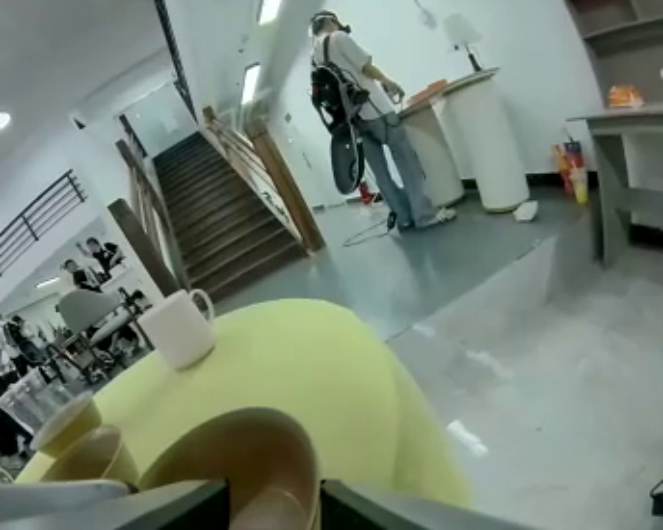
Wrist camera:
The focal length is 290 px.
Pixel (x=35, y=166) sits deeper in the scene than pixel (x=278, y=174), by 198 centimetres.
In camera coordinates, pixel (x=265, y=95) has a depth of 494 centimetres.
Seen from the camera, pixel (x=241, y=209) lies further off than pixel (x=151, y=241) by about 116 centimetres.
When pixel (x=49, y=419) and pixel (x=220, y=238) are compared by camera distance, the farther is pixel (x=220, y=238).
